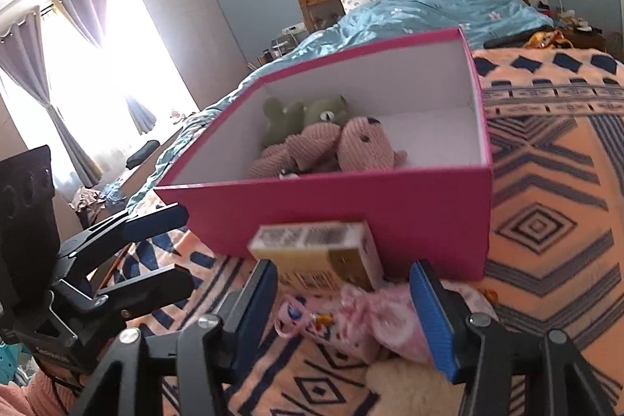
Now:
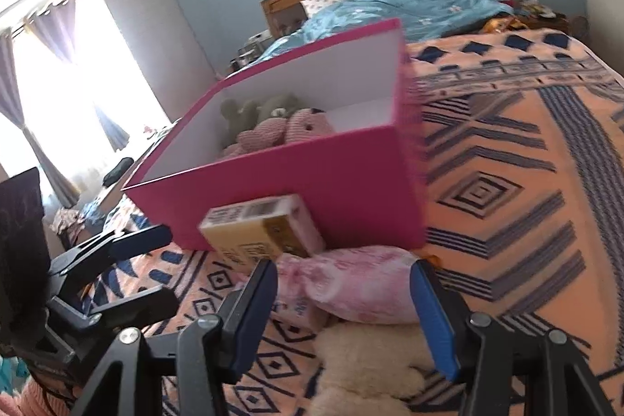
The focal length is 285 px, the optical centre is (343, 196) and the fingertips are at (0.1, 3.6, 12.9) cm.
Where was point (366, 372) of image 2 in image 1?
[430, 414]
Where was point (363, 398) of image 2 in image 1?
out of view
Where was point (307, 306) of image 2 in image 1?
[366, 341]
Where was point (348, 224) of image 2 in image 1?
[411, 255]
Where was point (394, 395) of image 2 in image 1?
out of view
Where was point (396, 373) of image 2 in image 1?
[453, 412]
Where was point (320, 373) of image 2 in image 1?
[372, 405]
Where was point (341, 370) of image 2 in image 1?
[402, 410]
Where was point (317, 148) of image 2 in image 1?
[395, 181]
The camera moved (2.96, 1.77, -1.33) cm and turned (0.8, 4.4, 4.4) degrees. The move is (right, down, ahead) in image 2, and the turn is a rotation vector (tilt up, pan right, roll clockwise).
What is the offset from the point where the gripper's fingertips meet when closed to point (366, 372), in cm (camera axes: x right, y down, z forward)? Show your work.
Same point in image 1: (430, 414)
Lens distortion: too large to triangulate
Depth by eye ≈ 11.6 cm
Right of the camera ≈ 1.1 cm
Down from the camera ≈ 8.4 cm
From the fingertips = (right, down, depth) - fingertips = (1.1, 8.4, 11.6) - (0.1, 3.6, 12.9) = (1.0, 4.8, -1.3) cm
Would closing now pinch that exact spot? no
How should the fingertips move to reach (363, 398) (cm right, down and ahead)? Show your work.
Same point in image 1: out of view, so can't triangulate
Depth by eye ≈ 11.1 cm
Right of the camera ≈ 1.0 cm
Down from the camera ≈ 9.7 cm
From the fingertips = (right, down, depth) - fingertips = (1.0, 9.7, 11.1) - (0.1, 3.6, 12.9) = (0.9, 6.1, -1.8) cm
Would closing now pinch that exact spot? no
